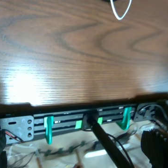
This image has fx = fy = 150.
For the black metal rail @ (64, 121), what's the left/right correction for the gripper?
[A] right: 1.0 in
[B] left: 1.0 in
[B]
how far do I still have to push forward to be even with the black metal rail @ (64, 121)
[A] 9.0 in
[B] 16.7 in
[A]
